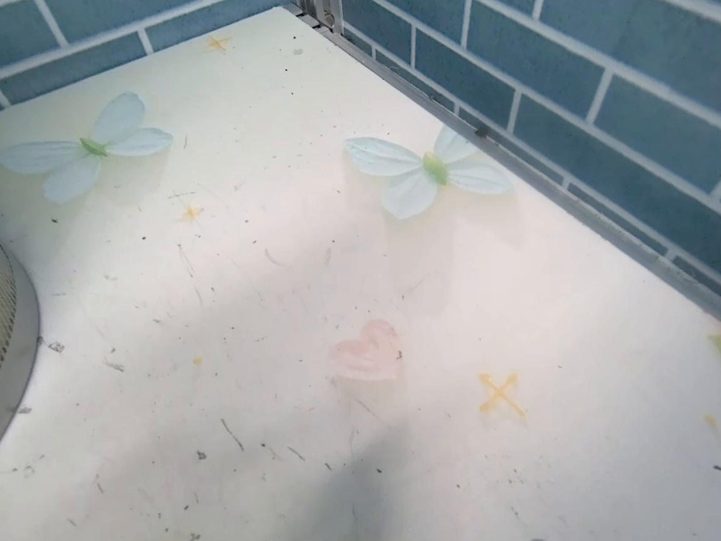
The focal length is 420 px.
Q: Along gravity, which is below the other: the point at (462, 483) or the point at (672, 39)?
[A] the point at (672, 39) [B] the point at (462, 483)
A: B
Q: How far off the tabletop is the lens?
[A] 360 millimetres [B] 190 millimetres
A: B
